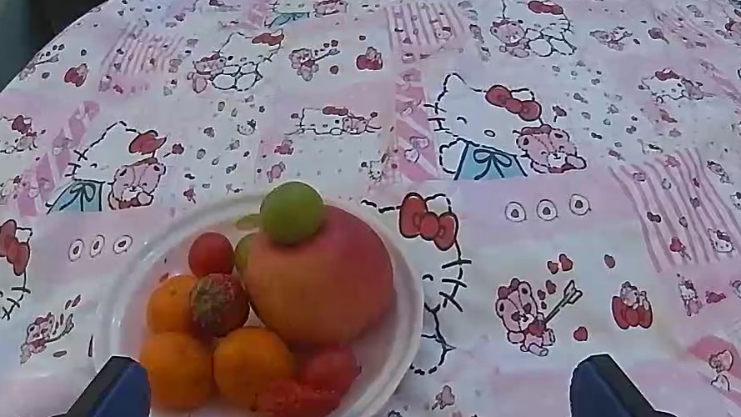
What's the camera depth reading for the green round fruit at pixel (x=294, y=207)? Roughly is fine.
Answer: 10 in
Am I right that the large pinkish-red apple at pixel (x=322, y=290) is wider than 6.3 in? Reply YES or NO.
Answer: NO
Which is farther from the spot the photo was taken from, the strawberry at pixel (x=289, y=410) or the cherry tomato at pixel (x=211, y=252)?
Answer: the cherry tomato
